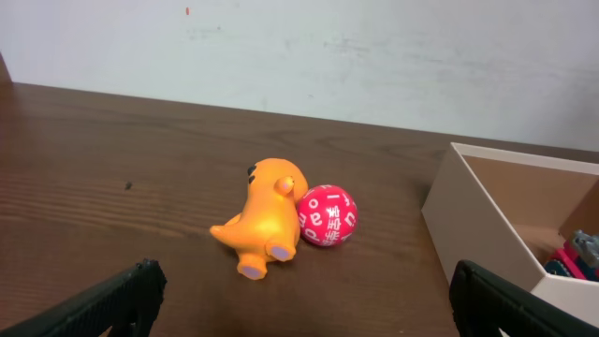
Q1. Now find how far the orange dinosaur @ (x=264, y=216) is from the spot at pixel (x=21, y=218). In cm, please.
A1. 26.1 centimetres

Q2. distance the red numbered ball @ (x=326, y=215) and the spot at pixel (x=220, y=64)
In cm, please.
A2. 40.2 centimetres

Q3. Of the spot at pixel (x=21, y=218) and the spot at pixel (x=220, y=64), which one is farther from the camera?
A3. The spot at pixel (x=220, y=64)

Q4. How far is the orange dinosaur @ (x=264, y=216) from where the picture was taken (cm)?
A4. 26.1 centimetres

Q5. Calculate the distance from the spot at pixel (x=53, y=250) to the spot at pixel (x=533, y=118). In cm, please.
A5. 78.9 centimetres

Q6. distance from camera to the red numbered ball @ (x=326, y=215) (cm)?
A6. 29.1 centimetres

